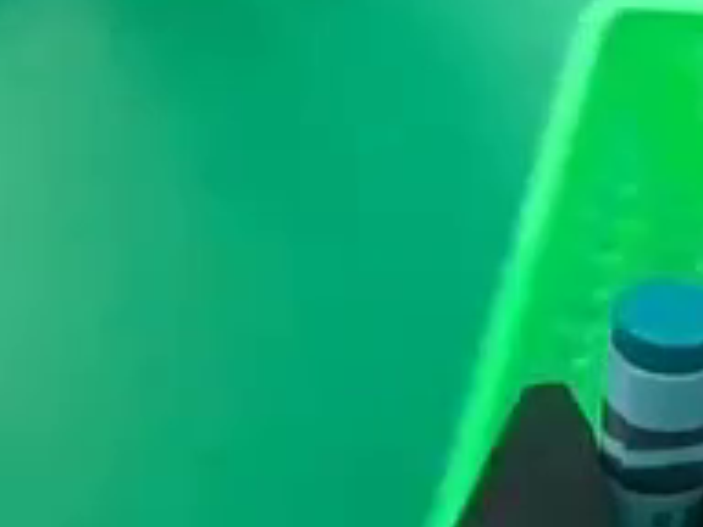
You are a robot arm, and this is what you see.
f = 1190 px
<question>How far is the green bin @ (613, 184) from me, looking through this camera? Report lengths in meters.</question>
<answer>approx. 0.210 meters</answer>
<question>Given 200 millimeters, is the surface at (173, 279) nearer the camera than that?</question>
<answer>no</answer>
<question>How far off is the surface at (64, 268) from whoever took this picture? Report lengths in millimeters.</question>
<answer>approx. 324 millimeters</answer>
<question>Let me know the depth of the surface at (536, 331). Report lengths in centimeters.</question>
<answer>approx. 19.8 centimeters</answer>
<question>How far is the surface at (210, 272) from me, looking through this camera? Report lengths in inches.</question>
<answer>approx. 11.8 inches</answer>
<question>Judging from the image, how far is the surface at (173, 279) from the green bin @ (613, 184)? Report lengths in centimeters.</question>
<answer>approx. 13.3 centimeters</answer>
